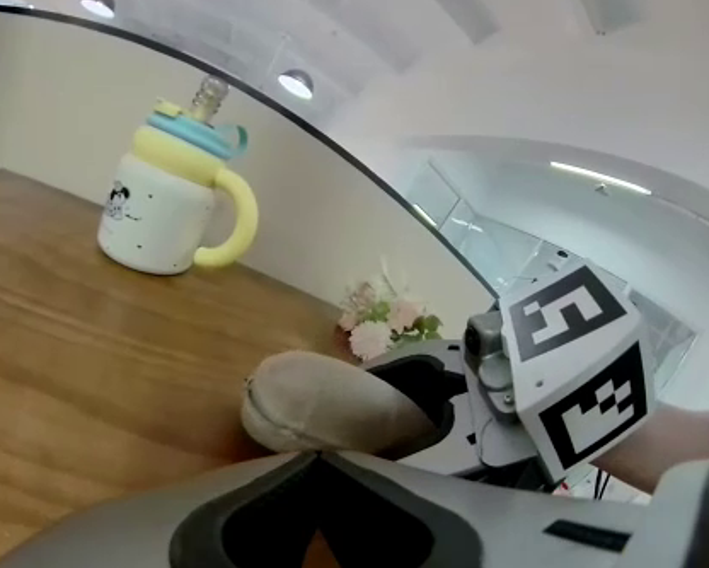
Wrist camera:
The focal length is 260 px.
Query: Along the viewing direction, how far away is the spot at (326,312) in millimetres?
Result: 462 mm.
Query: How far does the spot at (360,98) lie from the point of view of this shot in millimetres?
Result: 4158 mm.
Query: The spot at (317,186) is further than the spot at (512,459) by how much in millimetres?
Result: 355 mm.
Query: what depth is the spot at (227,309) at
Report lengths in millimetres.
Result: 264 mm.
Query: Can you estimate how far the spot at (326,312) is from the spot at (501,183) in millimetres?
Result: 4228 mm.
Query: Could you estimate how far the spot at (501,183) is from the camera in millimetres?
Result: 3651 mm.
